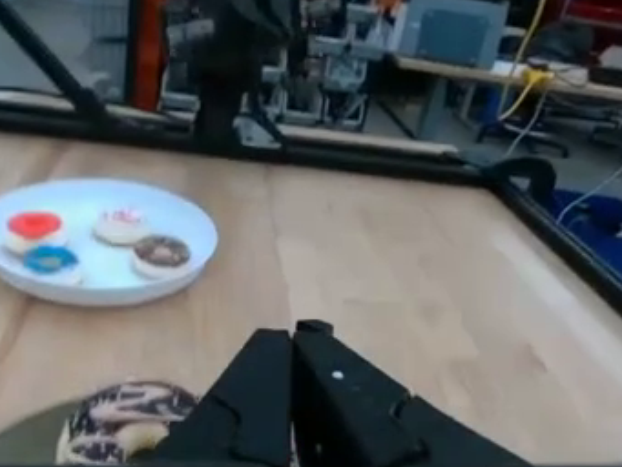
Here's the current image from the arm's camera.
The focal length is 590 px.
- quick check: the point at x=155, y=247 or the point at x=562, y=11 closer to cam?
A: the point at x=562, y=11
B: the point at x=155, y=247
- B
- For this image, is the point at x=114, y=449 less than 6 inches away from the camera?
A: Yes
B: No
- B
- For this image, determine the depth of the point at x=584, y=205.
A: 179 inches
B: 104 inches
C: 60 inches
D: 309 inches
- B
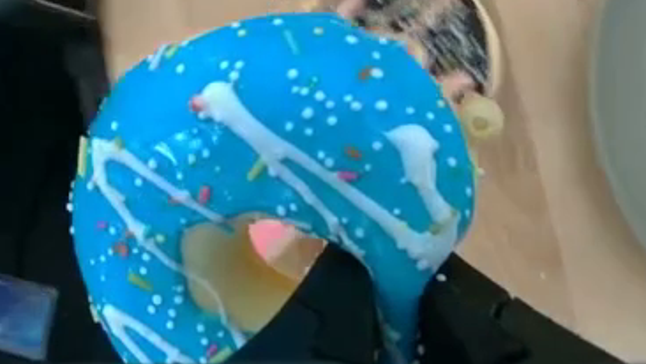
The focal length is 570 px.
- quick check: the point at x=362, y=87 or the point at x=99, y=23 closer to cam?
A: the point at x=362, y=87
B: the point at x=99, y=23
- A
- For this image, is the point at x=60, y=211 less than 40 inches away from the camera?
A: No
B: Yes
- B
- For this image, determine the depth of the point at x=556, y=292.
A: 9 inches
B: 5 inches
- A
